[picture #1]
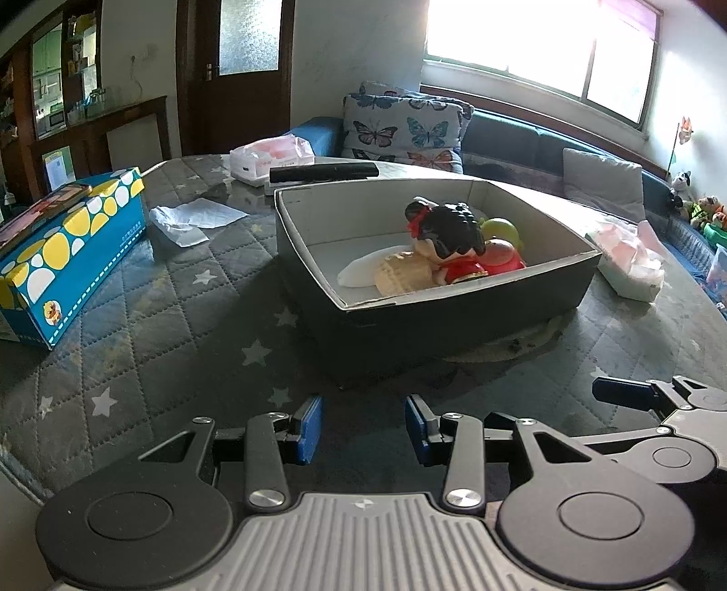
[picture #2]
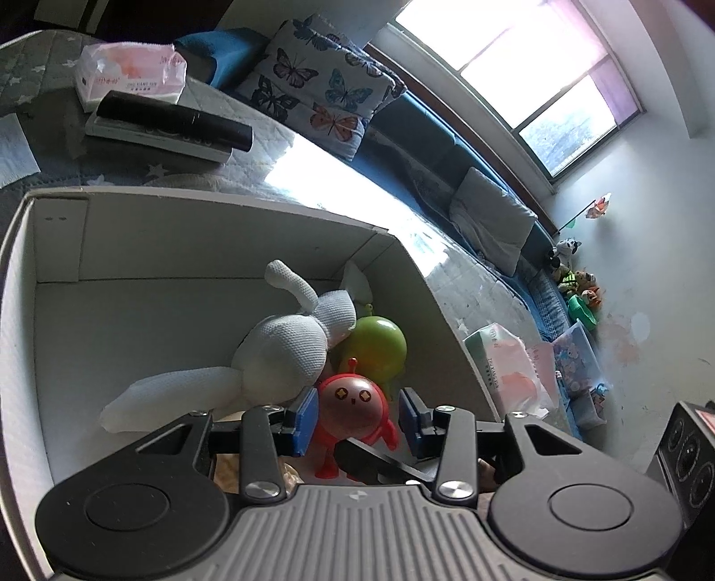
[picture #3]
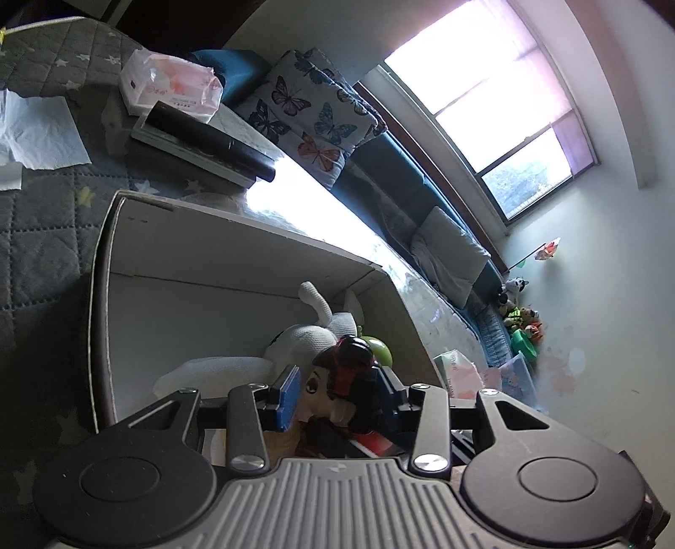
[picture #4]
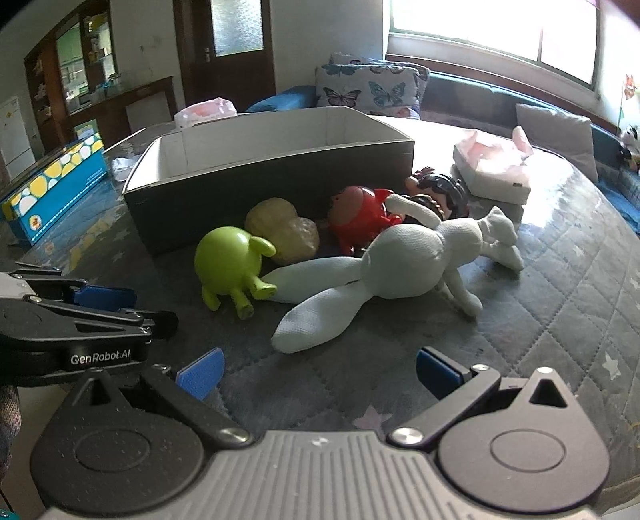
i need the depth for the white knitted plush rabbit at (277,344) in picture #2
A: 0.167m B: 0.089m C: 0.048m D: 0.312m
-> A
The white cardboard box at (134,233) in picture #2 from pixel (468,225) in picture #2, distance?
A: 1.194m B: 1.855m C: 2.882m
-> B
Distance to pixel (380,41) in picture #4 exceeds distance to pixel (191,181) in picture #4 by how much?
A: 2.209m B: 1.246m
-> B
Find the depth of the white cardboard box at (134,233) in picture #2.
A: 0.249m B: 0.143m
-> B
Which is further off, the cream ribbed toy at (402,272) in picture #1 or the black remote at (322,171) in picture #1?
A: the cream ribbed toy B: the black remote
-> B
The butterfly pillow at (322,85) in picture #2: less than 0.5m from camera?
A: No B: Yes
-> A
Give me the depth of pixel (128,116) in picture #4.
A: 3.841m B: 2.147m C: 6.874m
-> B
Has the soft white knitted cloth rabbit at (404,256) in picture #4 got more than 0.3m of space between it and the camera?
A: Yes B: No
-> B
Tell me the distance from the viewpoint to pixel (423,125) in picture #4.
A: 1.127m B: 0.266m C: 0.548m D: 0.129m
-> C
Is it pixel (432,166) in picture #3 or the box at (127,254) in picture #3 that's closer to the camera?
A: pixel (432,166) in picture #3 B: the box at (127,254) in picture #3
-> B
